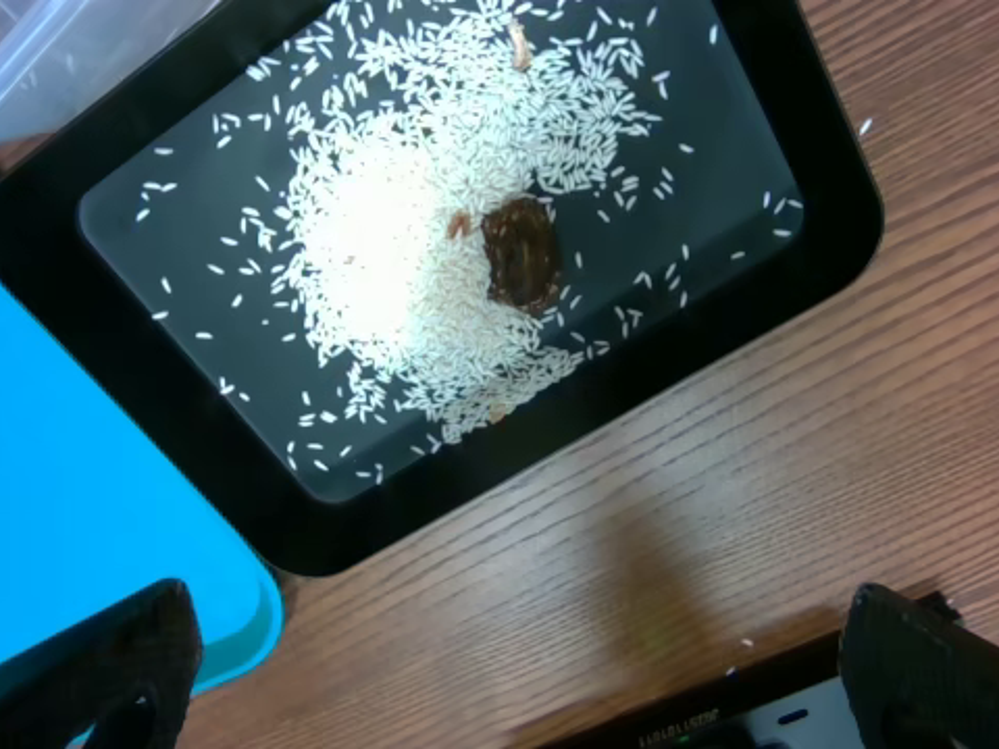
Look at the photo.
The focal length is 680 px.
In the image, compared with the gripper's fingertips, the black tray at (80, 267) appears higher.
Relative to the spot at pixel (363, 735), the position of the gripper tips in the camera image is higher.
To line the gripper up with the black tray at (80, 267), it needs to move 17.0 centimeters to the left.
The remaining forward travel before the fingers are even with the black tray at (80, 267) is 17.9 centimeters.
